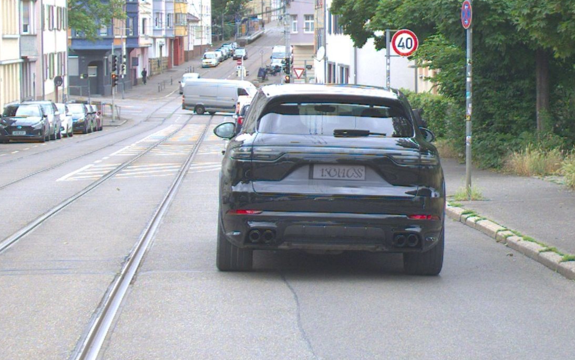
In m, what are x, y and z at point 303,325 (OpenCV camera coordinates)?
(0.11, 0.99, 12.45)

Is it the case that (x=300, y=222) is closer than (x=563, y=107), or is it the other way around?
(x=300, y=222)

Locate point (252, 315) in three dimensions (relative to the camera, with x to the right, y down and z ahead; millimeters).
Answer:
(-251, 960, 12904)

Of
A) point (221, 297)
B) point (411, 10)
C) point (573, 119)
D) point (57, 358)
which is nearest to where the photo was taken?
point (57, 358)

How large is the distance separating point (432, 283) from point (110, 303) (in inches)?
122

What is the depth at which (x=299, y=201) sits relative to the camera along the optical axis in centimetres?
1463

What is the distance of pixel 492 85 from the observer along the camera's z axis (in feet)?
116

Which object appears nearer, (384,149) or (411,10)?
(384,149)

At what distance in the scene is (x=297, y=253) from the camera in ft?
50.4

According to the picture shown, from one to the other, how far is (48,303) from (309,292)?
2193 millimetres

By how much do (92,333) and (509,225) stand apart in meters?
10.5

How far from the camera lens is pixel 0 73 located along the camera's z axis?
8009cm

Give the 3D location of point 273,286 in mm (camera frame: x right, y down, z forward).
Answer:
(-112, 865, 14857)

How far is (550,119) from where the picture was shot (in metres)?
34.2

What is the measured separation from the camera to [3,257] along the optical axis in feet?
58.6

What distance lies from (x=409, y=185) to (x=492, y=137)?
21.8 meters

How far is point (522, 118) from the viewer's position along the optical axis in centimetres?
3450

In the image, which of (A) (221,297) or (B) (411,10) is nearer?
(A) (221,297)

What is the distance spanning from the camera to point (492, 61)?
117 ft

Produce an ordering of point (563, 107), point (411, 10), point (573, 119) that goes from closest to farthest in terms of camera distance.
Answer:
point (563, 107)
point (573, 119)
point (411, 10)

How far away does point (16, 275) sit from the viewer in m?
15.8

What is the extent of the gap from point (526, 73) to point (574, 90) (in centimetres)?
111

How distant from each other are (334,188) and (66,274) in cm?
271
